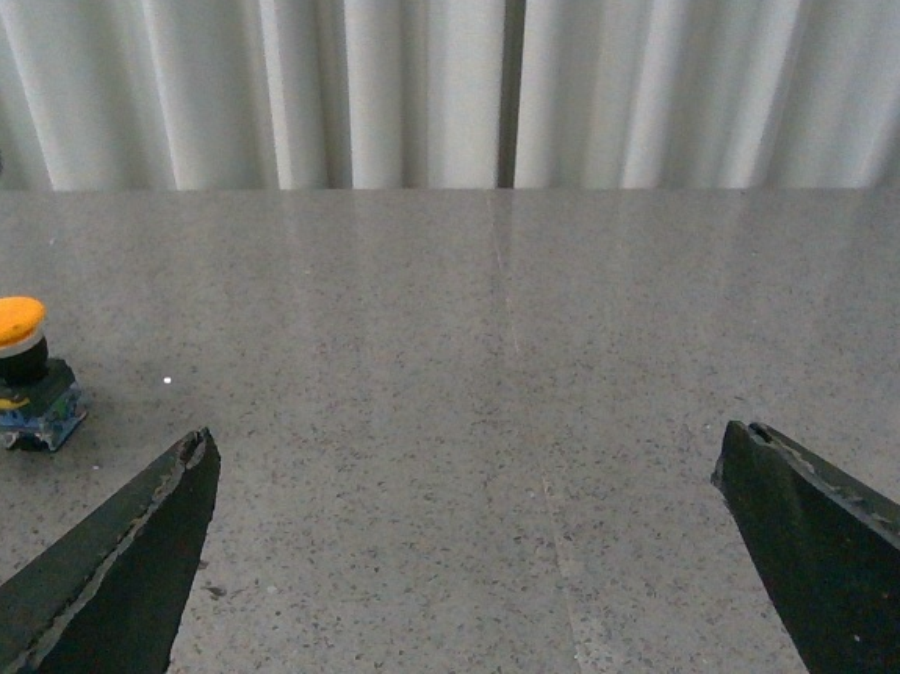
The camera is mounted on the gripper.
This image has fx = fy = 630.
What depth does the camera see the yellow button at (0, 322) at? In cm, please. ~30.2 cm
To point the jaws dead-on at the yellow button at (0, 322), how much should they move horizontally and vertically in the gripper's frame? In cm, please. Left: 20.3 cm, then down: 8.9 cm
